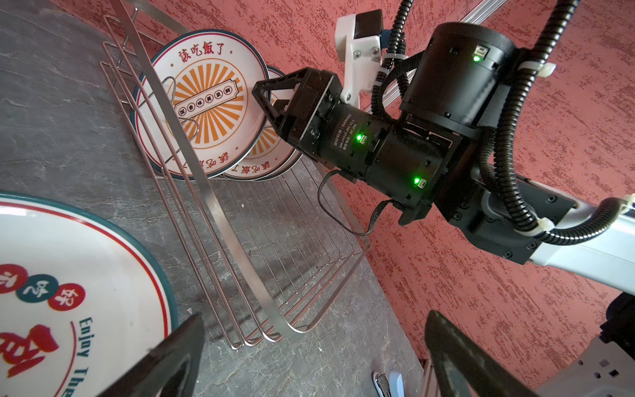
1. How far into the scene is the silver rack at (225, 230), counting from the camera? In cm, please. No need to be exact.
Approximately 18 centimetres
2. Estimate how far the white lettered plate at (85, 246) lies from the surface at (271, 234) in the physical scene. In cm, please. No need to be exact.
Approximately 25 centimetres
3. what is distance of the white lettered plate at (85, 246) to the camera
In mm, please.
Approximately 173 millimetres
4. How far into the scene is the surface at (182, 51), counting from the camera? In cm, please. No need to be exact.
Approximately 29 centimetres
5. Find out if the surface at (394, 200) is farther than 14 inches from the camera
No
